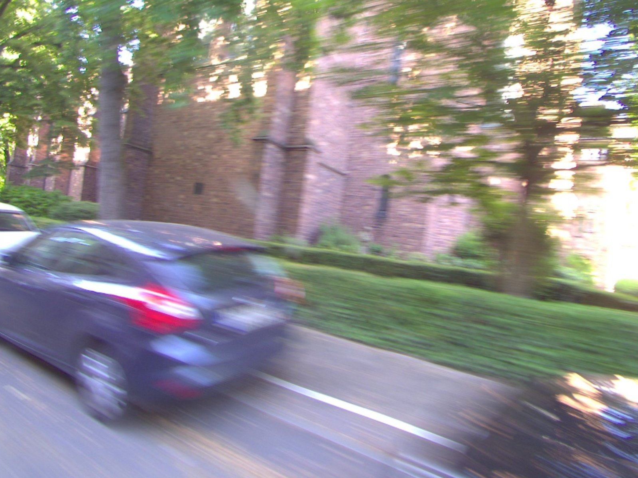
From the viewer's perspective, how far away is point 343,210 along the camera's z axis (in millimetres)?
20589

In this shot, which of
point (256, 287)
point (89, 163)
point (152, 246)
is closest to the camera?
point (152, 246)

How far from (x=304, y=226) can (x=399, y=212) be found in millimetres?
5189

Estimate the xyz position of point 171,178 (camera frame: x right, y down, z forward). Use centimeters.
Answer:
(-762, -300, 2092)

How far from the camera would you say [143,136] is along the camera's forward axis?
21930mm

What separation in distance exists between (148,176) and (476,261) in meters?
17.5

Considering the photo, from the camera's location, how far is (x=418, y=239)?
18161 mm

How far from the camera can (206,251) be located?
333cm

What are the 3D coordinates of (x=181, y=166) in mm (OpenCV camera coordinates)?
(-6958, -3542, 20539)

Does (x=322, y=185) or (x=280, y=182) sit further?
(x=322, y=185)

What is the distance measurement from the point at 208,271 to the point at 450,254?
15.9 m

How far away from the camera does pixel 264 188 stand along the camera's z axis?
52.1 ft

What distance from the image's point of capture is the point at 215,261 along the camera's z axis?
3604 mm

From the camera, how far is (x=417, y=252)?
56.9 ft

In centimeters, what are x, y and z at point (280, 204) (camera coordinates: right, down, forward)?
(-161, -140, 1668)

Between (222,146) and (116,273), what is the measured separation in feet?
54.4

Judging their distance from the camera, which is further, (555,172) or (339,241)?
(339,241)

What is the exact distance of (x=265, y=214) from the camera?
16.1 m

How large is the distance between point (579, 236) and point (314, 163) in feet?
80.2

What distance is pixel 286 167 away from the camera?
1665 centimetres

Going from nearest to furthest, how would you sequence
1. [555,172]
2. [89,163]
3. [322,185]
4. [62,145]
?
[555,172], [62,145], [322,185], [89,163]

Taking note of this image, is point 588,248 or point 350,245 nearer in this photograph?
point 350,245

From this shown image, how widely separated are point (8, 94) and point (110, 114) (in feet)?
22.6
